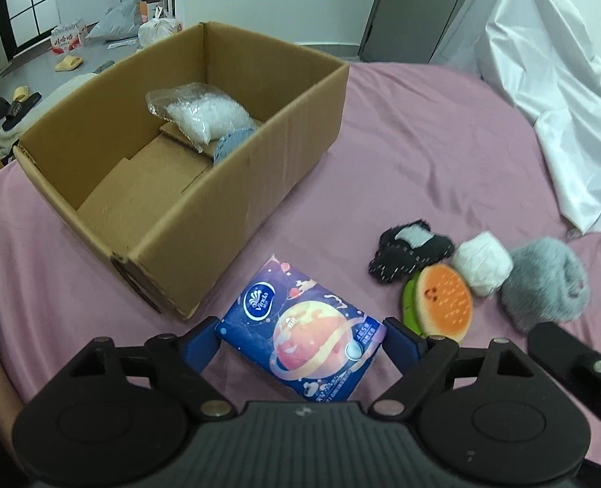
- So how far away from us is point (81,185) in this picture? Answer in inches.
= 7.4
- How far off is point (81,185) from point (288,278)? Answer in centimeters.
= 19.1
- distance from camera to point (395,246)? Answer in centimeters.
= 20.0
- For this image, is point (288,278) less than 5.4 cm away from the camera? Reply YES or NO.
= NO.
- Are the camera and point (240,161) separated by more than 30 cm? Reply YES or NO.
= NO.
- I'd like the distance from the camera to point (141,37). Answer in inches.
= 33.1
